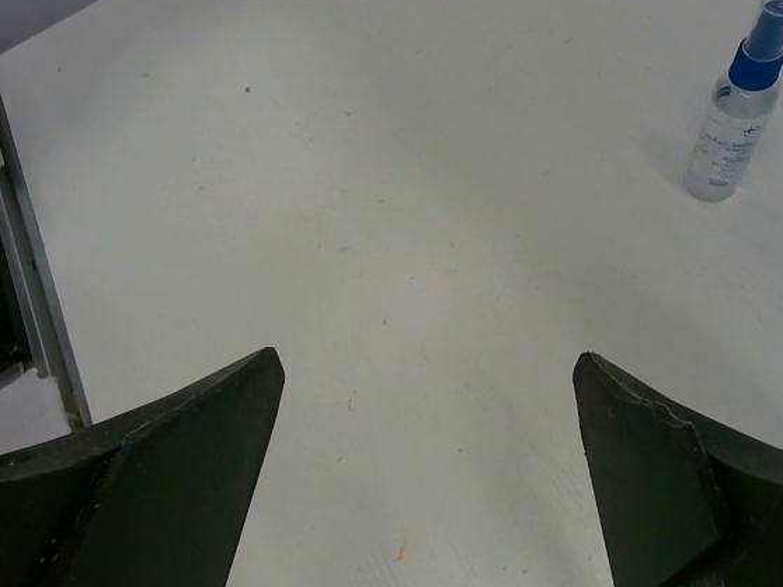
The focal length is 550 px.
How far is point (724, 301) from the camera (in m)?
0.322
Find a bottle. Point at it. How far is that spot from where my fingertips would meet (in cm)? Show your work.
Where the fingertips would meet: at (426, 366), depth ≈ 14.9 cm
Bottle: at (747, 91), depth ≈ 27.3 cm
Ahead = object depth - fingertip depth = 27.3 - 14.9 = 12.4 cm
Right of the fingertips ≈ 15.6 cm
Down from the fingertips ≈ -12.3 cm
Straight-line distance = √(ahead² + right² + down²) = √(12.4² + 15.6² + (-12.3)²) = 23.4 cm
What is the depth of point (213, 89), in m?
0.485
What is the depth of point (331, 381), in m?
0.345
